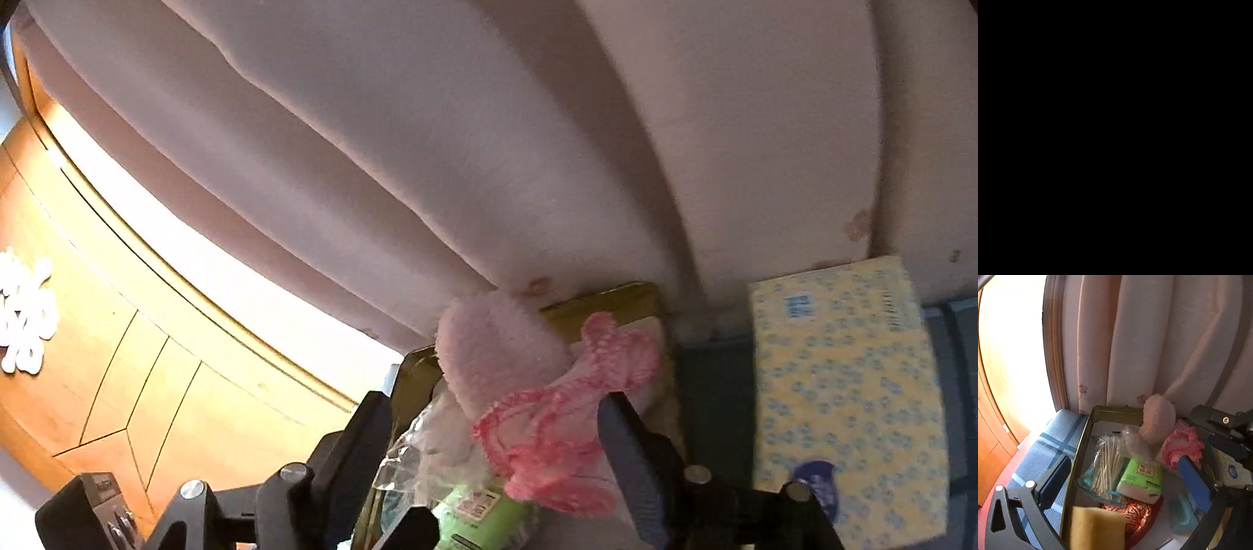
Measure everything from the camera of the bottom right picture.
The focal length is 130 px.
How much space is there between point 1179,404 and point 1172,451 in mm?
90

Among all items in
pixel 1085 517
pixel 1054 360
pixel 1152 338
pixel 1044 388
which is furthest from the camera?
pixel 1044 388

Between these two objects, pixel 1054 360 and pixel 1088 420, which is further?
pixel 1054 360

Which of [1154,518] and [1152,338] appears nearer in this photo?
[1154,518]

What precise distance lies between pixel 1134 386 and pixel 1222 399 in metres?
0.16

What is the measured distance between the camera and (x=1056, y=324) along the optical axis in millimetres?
206

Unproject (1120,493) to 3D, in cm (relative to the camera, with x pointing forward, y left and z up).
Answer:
(12.9, -0.4, -9.4)

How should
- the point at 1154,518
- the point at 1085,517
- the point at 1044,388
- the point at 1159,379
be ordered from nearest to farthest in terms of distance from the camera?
the point at 1085,517 < the point at 1154,518 < the point at 1159,379 < the point at 1044,388

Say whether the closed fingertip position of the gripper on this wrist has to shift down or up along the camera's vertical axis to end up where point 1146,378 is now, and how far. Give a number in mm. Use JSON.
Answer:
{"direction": "up", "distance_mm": 94}

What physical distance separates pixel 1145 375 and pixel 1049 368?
0.24m

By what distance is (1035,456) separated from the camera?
0.635ft

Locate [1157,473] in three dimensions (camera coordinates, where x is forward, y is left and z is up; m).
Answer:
(0.151, -0.054, -0.079)

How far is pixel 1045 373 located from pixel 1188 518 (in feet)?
1.49

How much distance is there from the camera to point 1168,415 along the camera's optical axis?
6.91 inches

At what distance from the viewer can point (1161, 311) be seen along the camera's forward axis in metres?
0.12

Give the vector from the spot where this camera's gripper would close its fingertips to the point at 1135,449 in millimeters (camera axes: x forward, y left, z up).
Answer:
(39, -18, -7)

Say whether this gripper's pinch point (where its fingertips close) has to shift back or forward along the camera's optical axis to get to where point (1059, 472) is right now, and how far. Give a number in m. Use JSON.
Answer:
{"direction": "back", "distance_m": 0.047}

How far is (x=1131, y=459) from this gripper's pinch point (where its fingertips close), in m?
0.05

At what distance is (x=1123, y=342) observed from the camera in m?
0.15

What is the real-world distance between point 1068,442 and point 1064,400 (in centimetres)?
14.7

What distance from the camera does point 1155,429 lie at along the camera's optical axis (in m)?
0.17

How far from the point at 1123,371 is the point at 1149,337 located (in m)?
0.06

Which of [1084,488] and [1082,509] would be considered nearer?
[1082,509]

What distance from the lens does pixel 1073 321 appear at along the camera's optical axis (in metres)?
0.19

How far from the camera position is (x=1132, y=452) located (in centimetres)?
16.7

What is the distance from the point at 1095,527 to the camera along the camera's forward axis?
0.255 feet

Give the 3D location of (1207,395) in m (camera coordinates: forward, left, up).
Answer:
(0.176, -0.152, 0.030)
